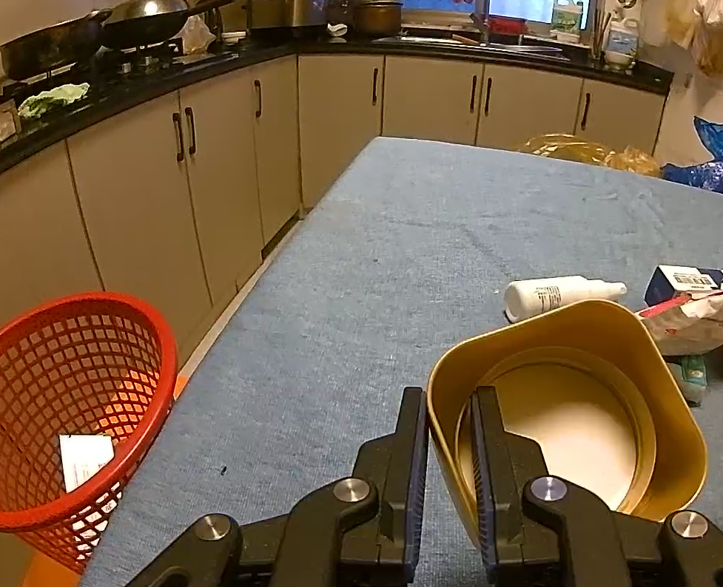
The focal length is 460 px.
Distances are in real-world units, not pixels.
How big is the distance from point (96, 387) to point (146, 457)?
0.613 feet

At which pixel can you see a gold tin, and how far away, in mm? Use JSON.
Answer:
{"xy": [572, 420], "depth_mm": 117}

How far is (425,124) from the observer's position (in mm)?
1646

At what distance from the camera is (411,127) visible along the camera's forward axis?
1.669 m

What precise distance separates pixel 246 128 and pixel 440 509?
56.12 inches

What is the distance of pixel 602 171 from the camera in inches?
22.70

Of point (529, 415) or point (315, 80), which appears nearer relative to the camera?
point (529, 415)

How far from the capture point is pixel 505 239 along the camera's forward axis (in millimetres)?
401

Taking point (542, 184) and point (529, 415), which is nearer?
point (529, 415)

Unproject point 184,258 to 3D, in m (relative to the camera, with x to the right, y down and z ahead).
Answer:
(-0.506, -0.094, 1.219)

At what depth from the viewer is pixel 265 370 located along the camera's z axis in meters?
0.266

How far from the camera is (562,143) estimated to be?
104.7cm

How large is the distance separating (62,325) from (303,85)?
5.255ft

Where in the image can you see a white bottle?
(557, 298)

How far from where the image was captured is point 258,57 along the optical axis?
52.74 inches

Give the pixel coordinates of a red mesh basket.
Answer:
[54,412]

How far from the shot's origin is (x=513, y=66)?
1427mm

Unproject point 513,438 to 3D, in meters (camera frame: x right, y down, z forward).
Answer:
(0.033, 0.033, 0.094)

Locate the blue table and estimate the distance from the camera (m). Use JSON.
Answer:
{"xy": [380, 265], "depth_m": 0.363}

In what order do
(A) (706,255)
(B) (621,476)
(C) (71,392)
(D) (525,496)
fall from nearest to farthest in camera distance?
1. (D) (525,496)
2. (B) (621,476)
3. (C) (71,392)
4. (A) (706,255)

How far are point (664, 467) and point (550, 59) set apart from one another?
66.07 inches
